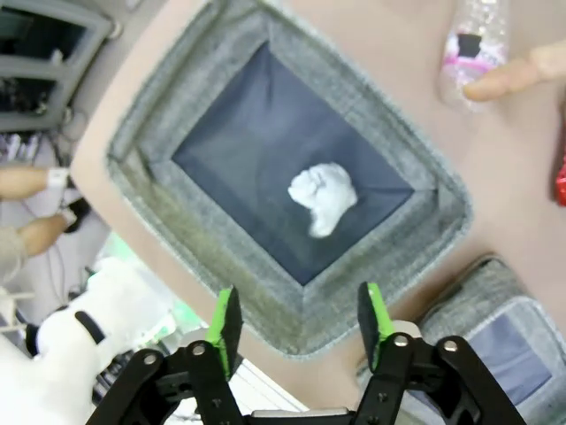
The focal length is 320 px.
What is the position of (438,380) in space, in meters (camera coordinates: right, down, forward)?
(0.053, 0.053, 0.091)

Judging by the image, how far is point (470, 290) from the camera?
0.265 meters

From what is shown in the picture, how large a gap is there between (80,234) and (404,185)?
165.4 cm

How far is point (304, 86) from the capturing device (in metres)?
0.294

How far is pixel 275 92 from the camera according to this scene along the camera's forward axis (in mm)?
302

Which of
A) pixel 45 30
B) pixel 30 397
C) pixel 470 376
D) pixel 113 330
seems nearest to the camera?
pixel 470 376

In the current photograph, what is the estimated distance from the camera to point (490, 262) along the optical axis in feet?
0.916

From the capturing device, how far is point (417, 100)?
278 mm

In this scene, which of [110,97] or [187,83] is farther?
[110,97]

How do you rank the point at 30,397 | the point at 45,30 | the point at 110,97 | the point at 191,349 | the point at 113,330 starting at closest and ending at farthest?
the point at 191,349 → the point at 30,397 → the point at 110,97 → the point at 113,330 → the point at 45,30

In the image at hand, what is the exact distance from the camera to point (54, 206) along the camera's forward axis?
1500 mm

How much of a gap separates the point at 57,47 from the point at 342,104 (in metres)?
1.392

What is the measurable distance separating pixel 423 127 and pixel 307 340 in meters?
0.237

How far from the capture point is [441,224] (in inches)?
10.48

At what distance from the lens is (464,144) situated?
0.909ft

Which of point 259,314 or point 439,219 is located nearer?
point 439,219

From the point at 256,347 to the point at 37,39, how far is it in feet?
4.531

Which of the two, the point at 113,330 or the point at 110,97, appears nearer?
the point at 110,97

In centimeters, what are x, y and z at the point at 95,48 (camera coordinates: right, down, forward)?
(-86.4, -80.7, 118.2)

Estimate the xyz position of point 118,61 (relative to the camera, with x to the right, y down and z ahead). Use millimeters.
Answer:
(-755, -743, 1248)

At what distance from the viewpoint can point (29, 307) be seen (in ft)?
5.827

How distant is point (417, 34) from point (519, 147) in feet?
0.503

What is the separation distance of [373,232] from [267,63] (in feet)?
0.651
